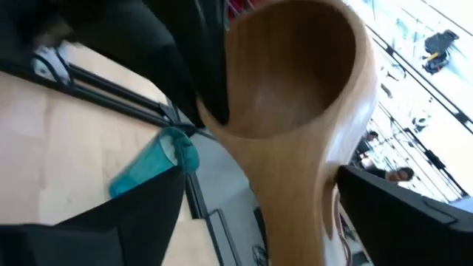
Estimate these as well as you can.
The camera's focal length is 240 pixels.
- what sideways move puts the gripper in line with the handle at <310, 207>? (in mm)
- Right 18 mm
